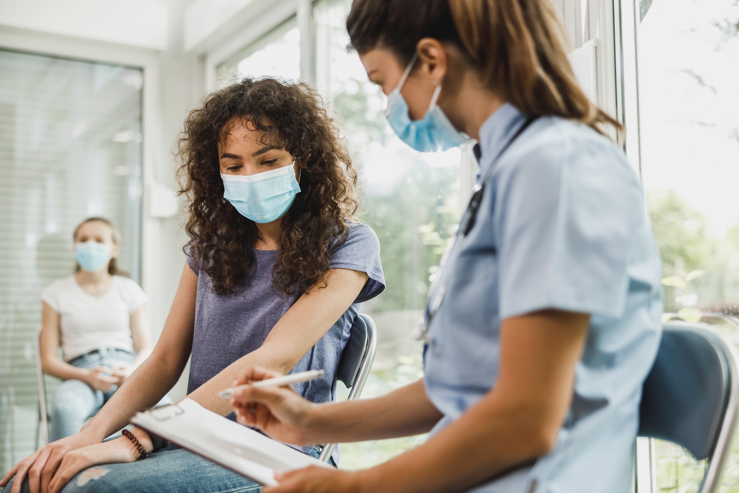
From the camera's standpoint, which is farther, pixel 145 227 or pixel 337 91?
pixel 145 227

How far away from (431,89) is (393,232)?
1.46 meters

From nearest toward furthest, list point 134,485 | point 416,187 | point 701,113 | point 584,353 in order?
point 584,353, point 134,485, point 701,113, point 416,187

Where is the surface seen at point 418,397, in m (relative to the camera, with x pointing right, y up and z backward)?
(0.07, -0.22, -0.86)

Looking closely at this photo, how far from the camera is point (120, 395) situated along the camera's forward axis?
4.39ft

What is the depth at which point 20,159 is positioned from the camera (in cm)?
310

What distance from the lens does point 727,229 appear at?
43.4 inches

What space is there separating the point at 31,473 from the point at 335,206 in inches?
31.4

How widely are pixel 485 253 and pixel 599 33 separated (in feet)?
2.89

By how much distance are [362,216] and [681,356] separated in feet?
3.76

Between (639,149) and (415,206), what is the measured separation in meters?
0.89

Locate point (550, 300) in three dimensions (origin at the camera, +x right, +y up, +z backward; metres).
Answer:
(0.17, -0.05, -0.56)

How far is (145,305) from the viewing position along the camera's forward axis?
11.0 ft

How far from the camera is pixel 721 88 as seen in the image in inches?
44.1

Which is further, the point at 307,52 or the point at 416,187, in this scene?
the point at 307,52

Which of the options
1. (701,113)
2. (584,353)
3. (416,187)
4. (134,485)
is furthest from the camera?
(416,187)

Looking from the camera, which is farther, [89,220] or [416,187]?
[89,220]

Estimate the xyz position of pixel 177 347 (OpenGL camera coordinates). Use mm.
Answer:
(-469, -246, -1464)

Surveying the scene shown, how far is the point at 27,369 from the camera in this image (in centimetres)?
304

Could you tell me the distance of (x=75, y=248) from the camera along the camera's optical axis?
2.81 metres

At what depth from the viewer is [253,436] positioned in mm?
890

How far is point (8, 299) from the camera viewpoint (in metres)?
3.04

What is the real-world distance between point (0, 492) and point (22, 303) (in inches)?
84.7
